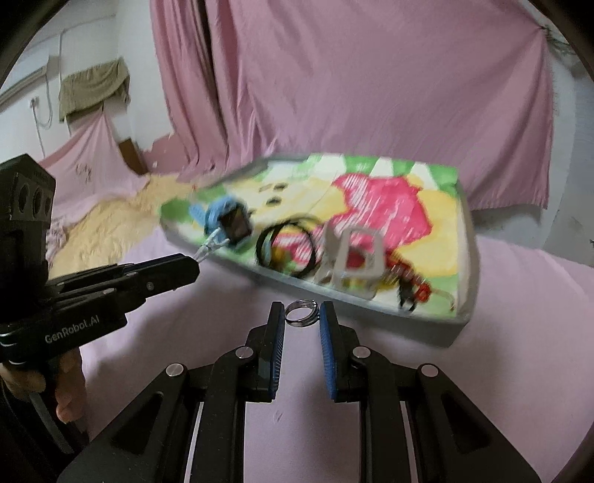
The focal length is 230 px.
How far is the point at (x=405, y=71) from me, looking through this camera? Answer: roughly 588 millimetres
what is distance of the point at (x=339, y=437) to the camera Answer: roughly 97 millimetres
At what distance from the camera does the point at (x=141, y=225) appear? Answer: roughly 1009 millimetres
Quick one: depth of the point at (x=204, y=193)? Answer: roughly 326 millimetres
Please estimate how far the point at (x=204, y=193) lies from the point at (x=377, y=211). Answer: roughly 253 millimetres
What's the length of the vector from the point at (x=155, y=265) to the point at (x=339, y=437)? Answer: roughly 153 millimetres
Please report the distance between the lens and the point at (x=306, y=370). Answer: roughly 136 millimetres
